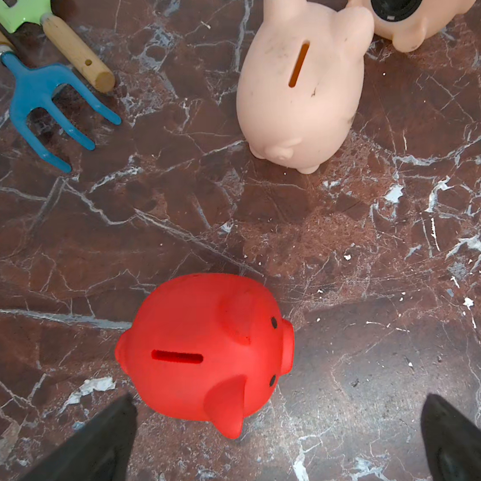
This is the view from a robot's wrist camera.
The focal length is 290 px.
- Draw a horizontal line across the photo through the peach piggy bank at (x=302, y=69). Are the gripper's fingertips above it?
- No.
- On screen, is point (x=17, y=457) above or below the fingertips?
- Below.
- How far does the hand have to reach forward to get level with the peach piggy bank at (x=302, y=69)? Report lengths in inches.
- 6.4 inches.
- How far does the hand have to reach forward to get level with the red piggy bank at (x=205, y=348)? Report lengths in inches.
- 2.7 inches.
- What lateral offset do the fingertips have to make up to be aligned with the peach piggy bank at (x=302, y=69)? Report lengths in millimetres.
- Right 17 millimetres.
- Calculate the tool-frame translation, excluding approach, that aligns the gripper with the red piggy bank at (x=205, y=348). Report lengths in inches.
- Left 1.7 inches and down 1.6 inches.
